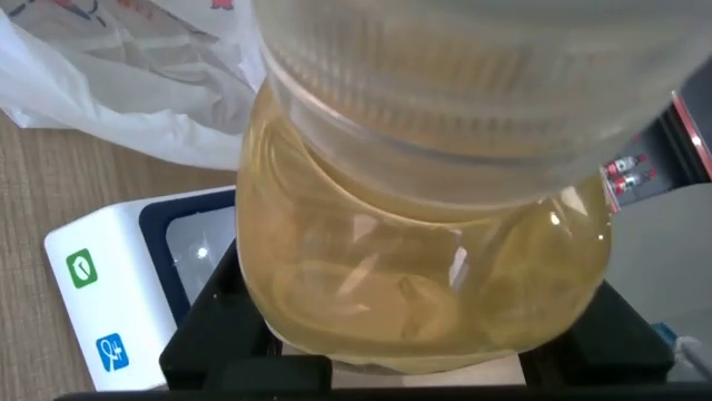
**How far does the camera sit from pixel (156, 59)? Use a full sentence.**
Pixel (156, 59) appears at a camera distance of 0.304 m.

**How far does the camera sit from pixel (151, 25)? Use a full sentence.**
Pixel (151, 25) appears at a camera distance of 0.314 m.

**How far does the camera sit from pixel (85, 283)? Use a full sentence.**
Pixel (85, 283) appears at a camera distance of 0.184 m.

**How far does the camera sit from pixel (176, 36)? Use a full sentence.**
Pixel (176, 36) appears at a camera distance of 0.335 m.

**How far does the camera sit from pixel (150, 125)? Use a full sentence.**
Pixel (150, 125) appears at a camera distance of 0.208 m.

**How far does the camera sit from pixel (183, 199)? Use a full sentence.**
Pixel (183, 199) appears at a camera distance of 0.215 m.

**What's the distance to pixel (176, 25) from the camera position? Use a full sentence.**
The distance between the camera and pixel (176, 25) comes out to 0.340 m.

